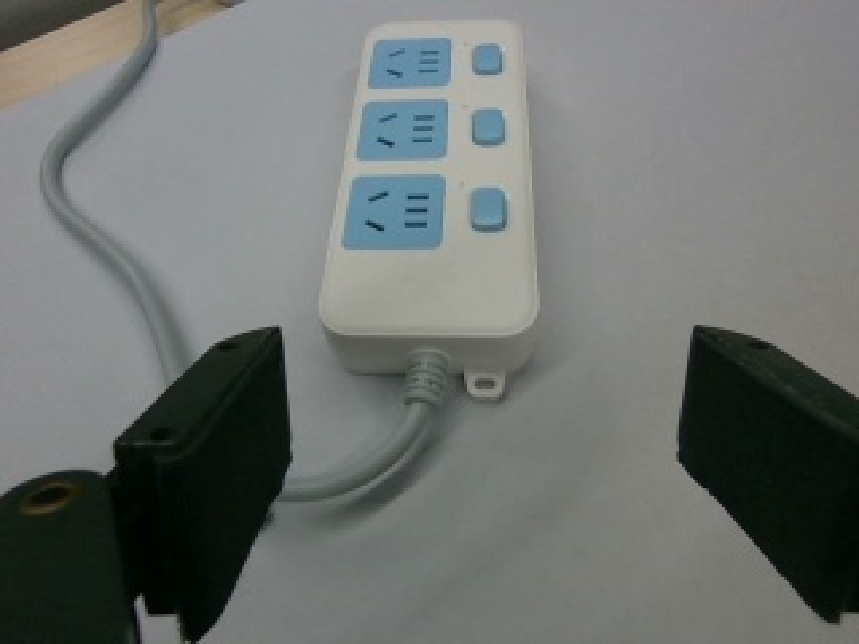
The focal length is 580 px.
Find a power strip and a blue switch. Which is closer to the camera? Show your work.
Power strip: at (430, 285), depth ≈ 19.0 cm
Blue switch: at (489, 116), depth ≈ 22.6 cm
Compare the depths: 19.0 < 22.6
Closer to the camera: power strip
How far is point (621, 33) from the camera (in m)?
0.303
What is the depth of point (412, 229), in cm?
20.1
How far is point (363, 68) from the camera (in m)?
0.249
